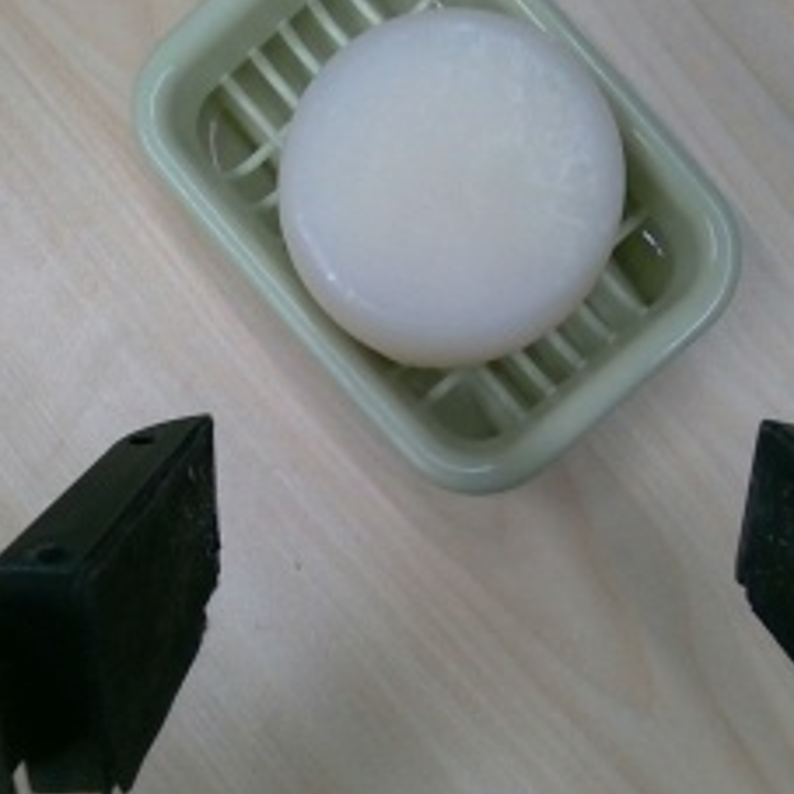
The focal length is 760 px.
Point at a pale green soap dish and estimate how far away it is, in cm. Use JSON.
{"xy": [480, 421], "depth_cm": 17.3}
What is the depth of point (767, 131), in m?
0.18
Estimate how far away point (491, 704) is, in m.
0.19
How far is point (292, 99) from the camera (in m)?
0.17
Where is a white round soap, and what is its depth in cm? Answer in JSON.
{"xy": [452, 176], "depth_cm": 13.6}
